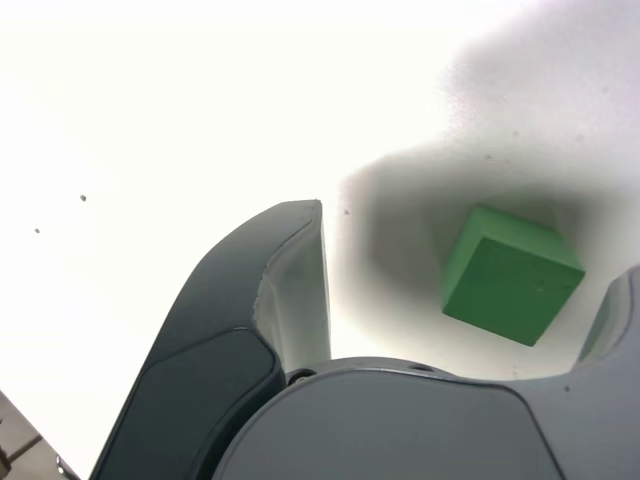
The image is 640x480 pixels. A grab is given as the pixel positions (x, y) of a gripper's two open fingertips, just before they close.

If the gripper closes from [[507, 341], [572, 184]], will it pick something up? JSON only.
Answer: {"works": true}

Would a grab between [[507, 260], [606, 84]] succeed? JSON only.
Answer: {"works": false, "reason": "finger_hits_object"}

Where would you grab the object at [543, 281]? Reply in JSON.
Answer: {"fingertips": [[449, 325], [551, 177]]}

